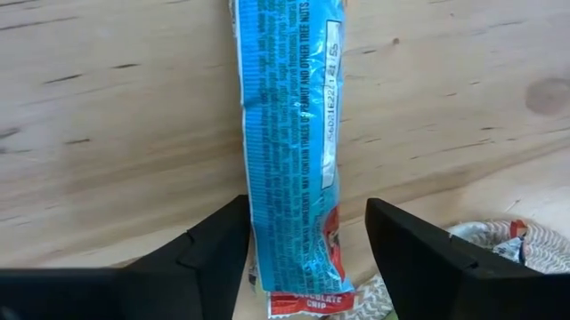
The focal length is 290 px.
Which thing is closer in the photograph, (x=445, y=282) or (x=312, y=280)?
(x=445, y=282)

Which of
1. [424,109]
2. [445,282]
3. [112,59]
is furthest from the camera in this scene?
[424,109]

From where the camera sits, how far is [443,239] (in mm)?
71

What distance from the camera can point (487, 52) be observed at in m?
0.12

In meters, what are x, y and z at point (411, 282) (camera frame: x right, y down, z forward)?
(0.032, 0.031, 0.075)

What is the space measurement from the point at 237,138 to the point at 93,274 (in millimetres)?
70

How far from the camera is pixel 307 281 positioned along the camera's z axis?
94 millimetres

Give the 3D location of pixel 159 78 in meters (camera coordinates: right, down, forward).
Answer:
(-0.039, -0.026, 0.087)

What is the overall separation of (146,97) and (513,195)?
17.5 cm

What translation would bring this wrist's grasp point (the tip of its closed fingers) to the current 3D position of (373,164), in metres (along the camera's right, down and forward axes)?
(0.025, -0.018, 0.010)

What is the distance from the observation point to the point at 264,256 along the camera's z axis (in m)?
0.09

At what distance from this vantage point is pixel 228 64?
0.09 m

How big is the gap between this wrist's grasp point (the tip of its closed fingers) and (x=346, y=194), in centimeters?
1.9

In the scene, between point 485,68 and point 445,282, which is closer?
point 445,282

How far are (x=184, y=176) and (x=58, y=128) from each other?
39 millimetres

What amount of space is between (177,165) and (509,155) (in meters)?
0.15

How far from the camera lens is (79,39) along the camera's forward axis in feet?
0.26

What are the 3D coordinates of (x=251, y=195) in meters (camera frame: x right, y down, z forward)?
(-0.010, 0.009, 0.084)

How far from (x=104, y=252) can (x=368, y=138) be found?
10.6cm

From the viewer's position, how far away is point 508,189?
0.15m

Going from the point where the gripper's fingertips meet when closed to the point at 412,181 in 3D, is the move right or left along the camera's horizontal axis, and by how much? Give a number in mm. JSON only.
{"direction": "right", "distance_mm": 46}

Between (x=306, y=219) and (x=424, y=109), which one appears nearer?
(x=306, y=219)

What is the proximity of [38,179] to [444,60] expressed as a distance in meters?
0.15

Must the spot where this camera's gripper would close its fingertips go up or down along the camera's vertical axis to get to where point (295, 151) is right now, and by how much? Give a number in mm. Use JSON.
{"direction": "up", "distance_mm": 22}

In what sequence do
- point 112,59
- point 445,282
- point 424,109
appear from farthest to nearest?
point 424,109 → point 112,59 → point 445,282

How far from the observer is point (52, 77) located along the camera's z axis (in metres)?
0.08

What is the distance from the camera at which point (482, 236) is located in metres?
0.14
